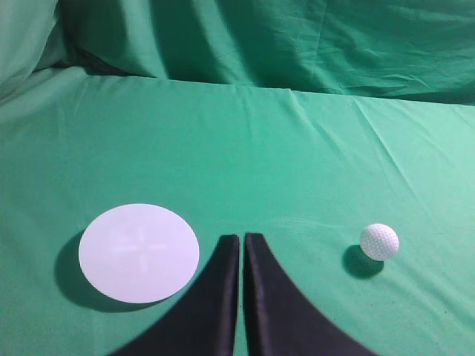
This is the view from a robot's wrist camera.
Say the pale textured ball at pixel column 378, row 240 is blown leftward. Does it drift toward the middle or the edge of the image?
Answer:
The middle
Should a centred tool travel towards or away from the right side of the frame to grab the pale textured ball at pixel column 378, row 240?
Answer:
Towards
